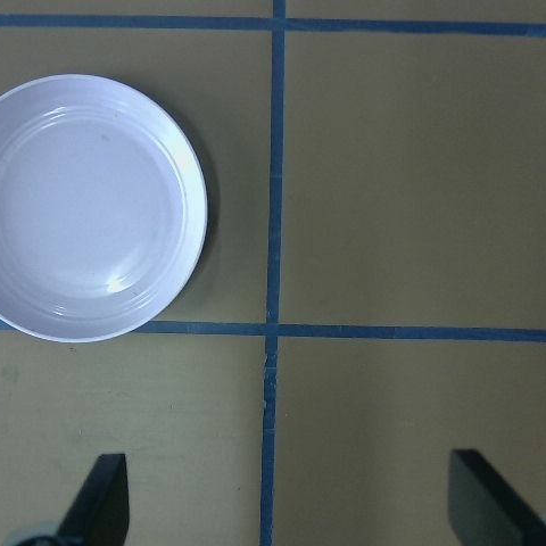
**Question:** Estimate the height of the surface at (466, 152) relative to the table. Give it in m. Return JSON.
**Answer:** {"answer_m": 0.000}

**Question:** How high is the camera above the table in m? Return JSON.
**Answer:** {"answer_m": 0.412}

